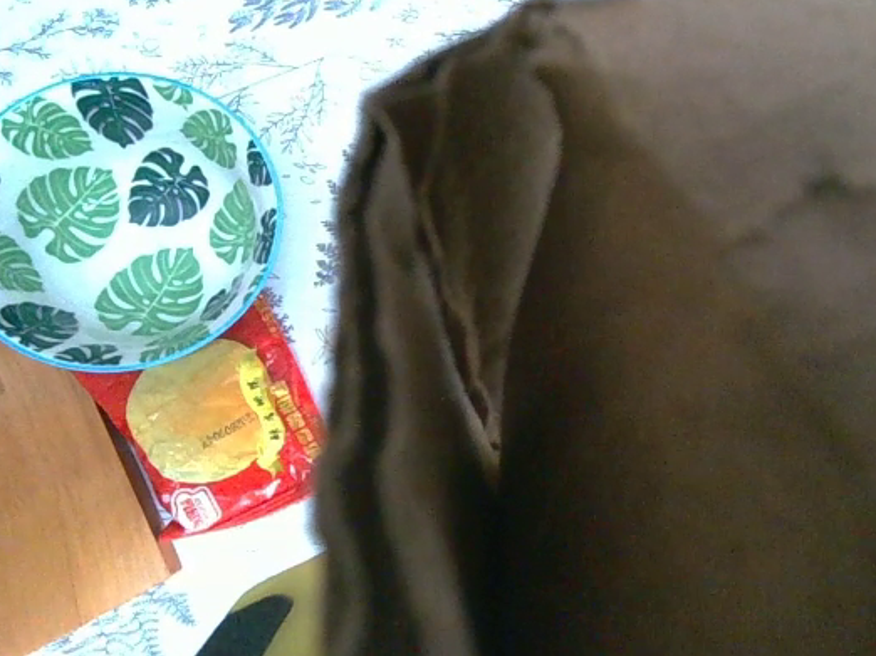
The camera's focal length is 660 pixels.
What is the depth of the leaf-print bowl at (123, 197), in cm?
27.1
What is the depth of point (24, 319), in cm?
24.9
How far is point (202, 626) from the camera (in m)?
0.279
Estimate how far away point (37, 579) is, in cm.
25.6
